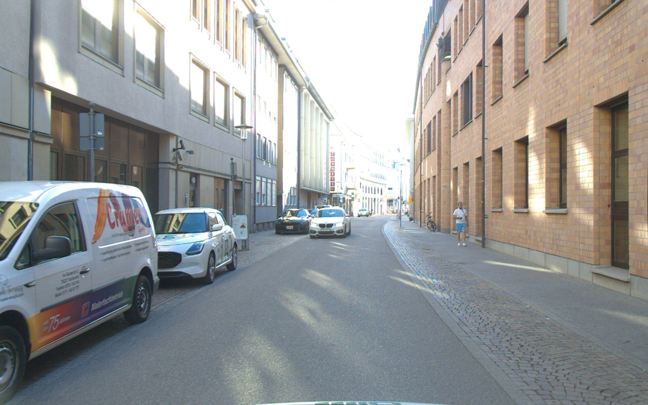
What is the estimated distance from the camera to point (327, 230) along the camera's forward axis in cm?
2590

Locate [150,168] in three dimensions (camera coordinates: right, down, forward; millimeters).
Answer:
(-6191, -1007, 18808)

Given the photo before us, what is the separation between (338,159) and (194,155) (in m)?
59.1

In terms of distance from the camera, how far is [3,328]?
4.35 meters

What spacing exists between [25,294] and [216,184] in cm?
1994

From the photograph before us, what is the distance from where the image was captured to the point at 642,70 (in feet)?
30.7

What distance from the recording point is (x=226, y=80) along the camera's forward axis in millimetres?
25577

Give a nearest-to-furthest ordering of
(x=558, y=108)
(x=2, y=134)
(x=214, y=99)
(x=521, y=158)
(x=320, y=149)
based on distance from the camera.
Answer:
(x=2, y=134)
(x=558, y=108)
(x=521, y=158)
(x=214, y=99)
(x=320, y=149)

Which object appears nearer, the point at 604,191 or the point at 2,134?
the point at 2,134

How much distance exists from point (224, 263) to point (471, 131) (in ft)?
50.9

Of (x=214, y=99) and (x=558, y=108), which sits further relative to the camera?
(x=214, y=99)

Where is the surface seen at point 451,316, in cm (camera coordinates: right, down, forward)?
(169, 155, 756)

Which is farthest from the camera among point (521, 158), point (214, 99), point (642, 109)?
point (214, 99)

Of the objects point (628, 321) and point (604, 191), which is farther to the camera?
point (604, 191)

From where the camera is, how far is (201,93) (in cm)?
2309

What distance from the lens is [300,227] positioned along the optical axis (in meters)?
30.8

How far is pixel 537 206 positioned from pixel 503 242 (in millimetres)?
4064

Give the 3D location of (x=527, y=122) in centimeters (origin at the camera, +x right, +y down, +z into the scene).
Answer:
(582, -216, 1603)

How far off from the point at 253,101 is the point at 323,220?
8.80 meters

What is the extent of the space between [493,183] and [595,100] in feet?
29.8

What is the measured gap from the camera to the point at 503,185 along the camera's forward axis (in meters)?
20.3

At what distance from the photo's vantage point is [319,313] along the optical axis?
7.53m

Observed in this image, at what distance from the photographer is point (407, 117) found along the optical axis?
256ft
